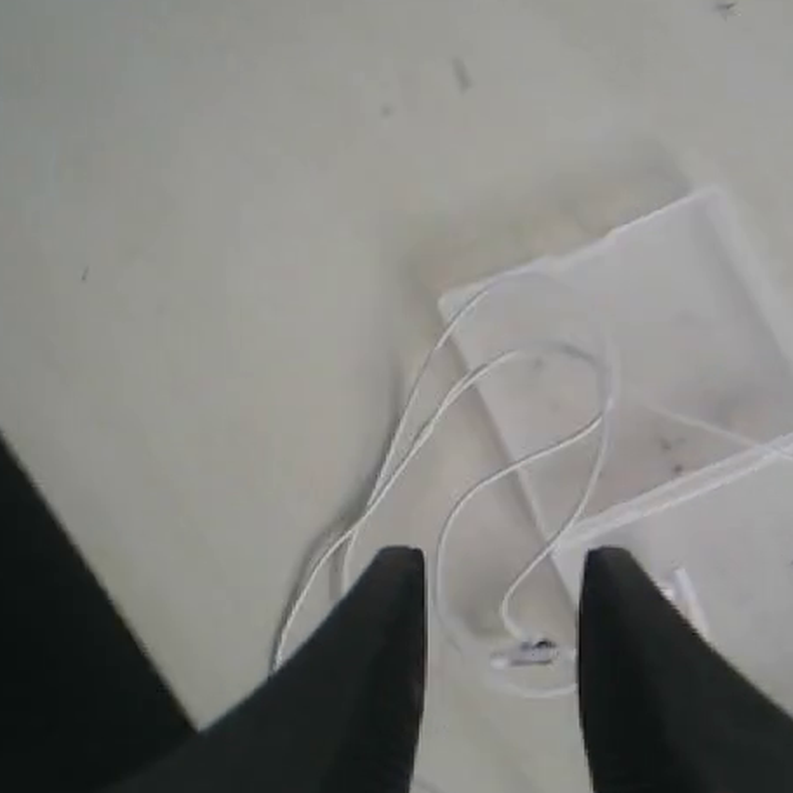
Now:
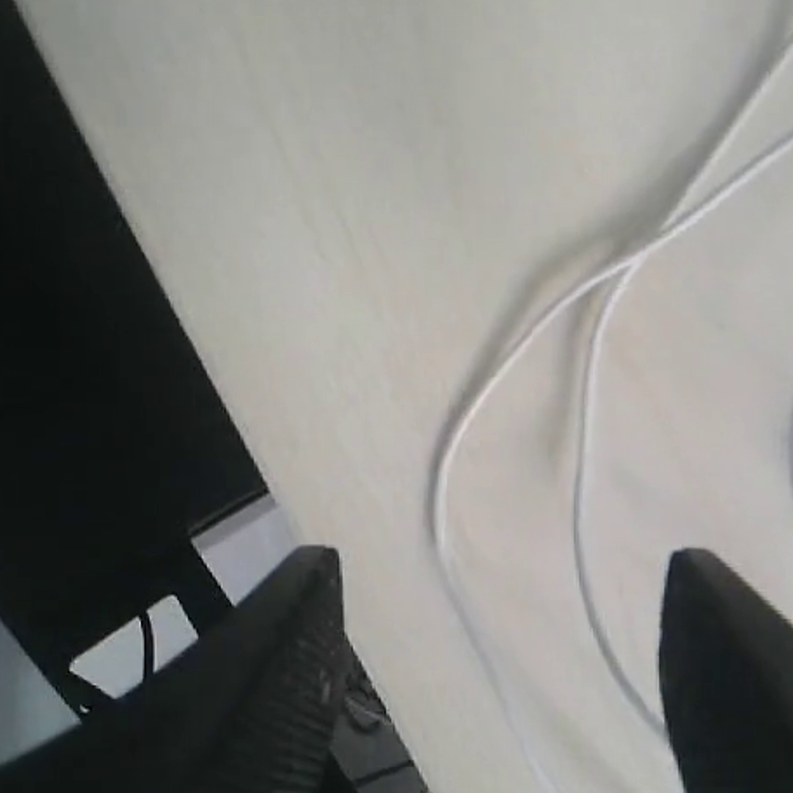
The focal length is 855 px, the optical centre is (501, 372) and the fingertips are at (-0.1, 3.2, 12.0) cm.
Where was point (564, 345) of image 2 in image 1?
[329, 580]
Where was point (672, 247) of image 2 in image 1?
[373, 516]
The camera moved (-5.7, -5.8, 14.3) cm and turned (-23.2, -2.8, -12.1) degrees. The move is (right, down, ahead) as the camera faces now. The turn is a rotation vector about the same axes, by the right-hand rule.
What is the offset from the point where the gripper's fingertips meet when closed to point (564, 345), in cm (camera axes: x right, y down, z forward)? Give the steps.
Match in image 1: (329, 580)
Lens distortion: small
Without the rotation = (329, 580) rotated by (23.2, 2.8, 12.1) degrees = (371, 195)
Parallax in x = 371 - 564 = -193 px
Pixels from centre = 371 - 501 = -130 px
Depth = (focal length * move right - pixels from centre * move ahead) / parallax = (855 * (-5.7) - (-130) * 14.3) / (-193) = (-4873.5 - (-1859)) / (-193) = -3014.5 / (-193) = 15.6 cm
Right of the camera = (x - centre x) * depth / focal length = (564 - 501) * 15.6 / 855 = 1.1 cm
Down from the camera = (y - centre y) * depth / focal length = (345 - 372) * 15.6 / 855 = -0.5 cm
Offset = (right, down, depth) - fingertips = (1.1, -0.5, 15.6) - (-0.1, 3.2, 12.0) = (1.2, -3.7, 3.6) cm
Would closing now pinch that exact spot? no
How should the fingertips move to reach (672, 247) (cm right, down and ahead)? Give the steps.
Match in image 1: (373, 516)
Lens distortion: small
Without the rotation = (373, 516) rotated by (23.2, 2.8, 12.1) degrees = (423, 141)
Parallax in x = 423 - 672 = -249 px
Pixels from centre = 423 - 501 = -78 px
Depth = (focal length * move right - pixels from centre * move ahead) / parallax = (855 * (-5.7) - (-78) * 14.3) / (-249) = (-4873.5 - (-1115.4)) / (-249) = -3758.1 / (-249) = 15.1 cm
Right of the camera = (x - centre x) * depth / focal length = (672 - 501) * 15.1 / 855 = 3.0 cm
Down from the camera = (y - centre y) * depth / focal length = (247 - 372) * 15.1 / 855 = -2.2 cm
Offset = (right, down, depth) - fingertips = (3.0, -2.2, 15.1) - (-0.1, 3.2, 12.0) = (3.1, -5.4, 3.1) cm
Would closing now pinch that exact spot? no
